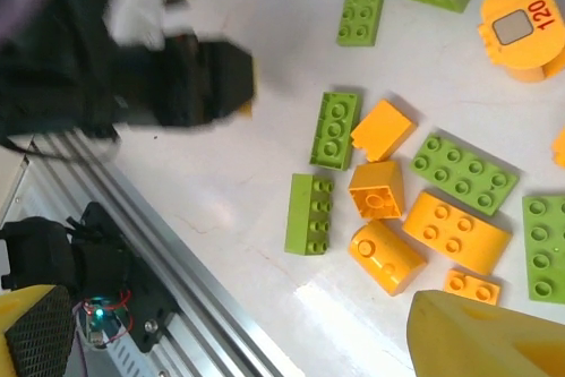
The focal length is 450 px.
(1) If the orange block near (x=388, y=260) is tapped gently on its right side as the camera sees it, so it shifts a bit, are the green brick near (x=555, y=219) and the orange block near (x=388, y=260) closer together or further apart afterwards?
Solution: further apart
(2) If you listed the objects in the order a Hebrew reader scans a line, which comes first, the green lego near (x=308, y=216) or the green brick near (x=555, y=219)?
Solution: the green brick
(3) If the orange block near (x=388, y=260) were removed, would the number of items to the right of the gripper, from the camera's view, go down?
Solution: yes
